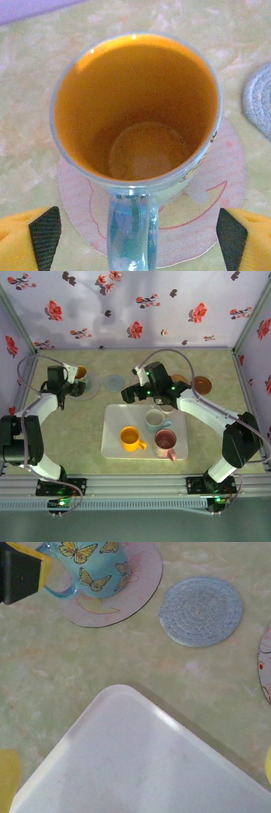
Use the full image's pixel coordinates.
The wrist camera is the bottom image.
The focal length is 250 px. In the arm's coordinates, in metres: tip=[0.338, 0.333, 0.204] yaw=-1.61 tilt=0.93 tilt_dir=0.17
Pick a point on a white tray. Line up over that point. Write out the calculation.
White tray: pixel (136, 762)
Going straight down, the gripper lands at: (193, 774)
Gap right in the picture ≈ -0.060 m
Gap up in the picture ≈ 0.014 m
Picture right, in the arm's axes = (cos(yaw), sin(yaw)) = (cos(-1.61), sin(-1.61)) = (-0.039, -0.999)
Picture up, in the arm's axes = (-sin(yaw), cos(yaw)) = (0.999, -0.039)
Move = gap right × picture right + gap up × picture up = -0.060 × (-0.039, -0.999) + 0.014 × (0.999, -0.039) = (0.016, 0.059) m
Target = tip + move = (0.338, 0.333) + (0.016, 0.059) = (0.354, 0.392) m
Length of the move = √(0.016² + 0.059²) = 0.061 m
Lined up already (within 0.02 m)? 0.061 ≥ 0.02, so no
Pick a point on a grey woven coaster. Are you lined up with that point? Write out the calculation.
Grey woven coaster: pixel (201, 611)
Going straight down, the gripper lands at: (193, 774)
Gap right in the picture ≈ 0.035 m
Gap up in the picture ≈ 0.192 m
Picture right, in the arm's axes = (cos(yaw), sin(yaw)) = (cos(-1.61), sin(-1.61)) = (-0.039, -0.999)
Picture up, in the arm's axes = (-sin(yaw), cos(yaw)) = (0.999, -0.039)
Move = gap right × picture right + gap up × picture up = 0.035 × (-0.039, -0.999) + 0.192 × (0.999, -0.039) = (0.190, -0.042) m
Target = tip + move = (0.338, 0.333) + (0.190, -0.042) = (0.528, 0.291) m
Length of the move = √(0.190² + (-0.042)²) = 0.195 m
Lined up (within 0.02 m)? 0.195 ≥ 0.02, so no
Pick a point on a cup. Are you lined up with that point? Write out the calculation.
Cup: pixel (88, 552)
Going straight down, the gripper lands at: (193, 774)
Gap right in the picture ≈ -0.086 m
Gap up in the picture ≈ 0.243 m
Picture right, in the arm's axes = (cos(yaw), sin(yaw)) = (cos(-1.61), sin(-1.61)) = (-0.039, -0.999)
Picture up, in the arm's axes = (-sin(yaw), cos(yaw)) = (0.999, -0.039)
Move = gap right × picture right + gap up × picture up = -0.086 × (-0.039, -0.999) + 0.243 × (0.999, -0.039) = (0.246, 0.076) m
Target = tip + move = (0.338, 0.333) + (0.246, 0.076) = (0.584, 0.409) m
Length of the move = √(0.246² + 0.076²) = 0.257 m
Lined up (within 0.02 m)? 0.257 ≥ 0.02, so no
